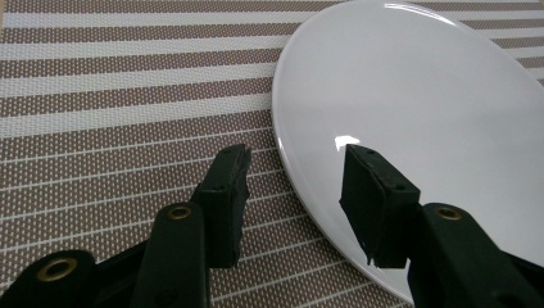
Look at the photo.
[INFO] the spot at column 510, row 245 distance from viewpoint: 0.148m
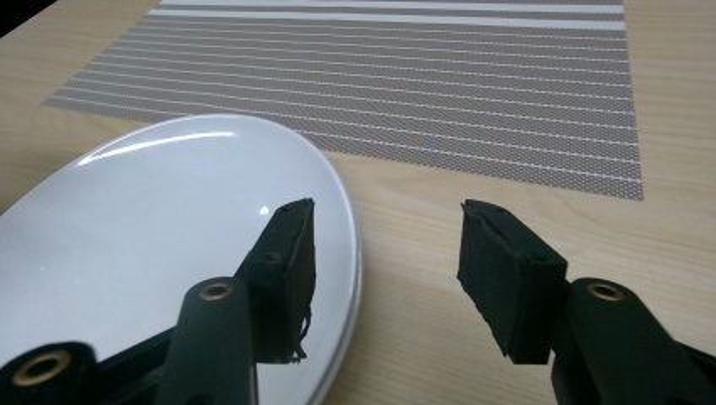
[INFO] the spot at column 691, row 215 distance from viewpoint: 0.171m
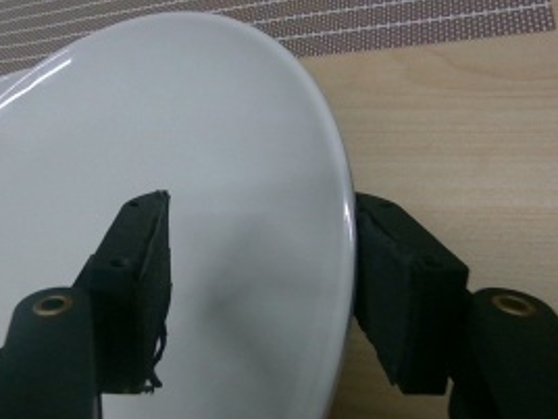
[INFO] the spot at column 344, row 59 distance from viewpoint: 0.187m
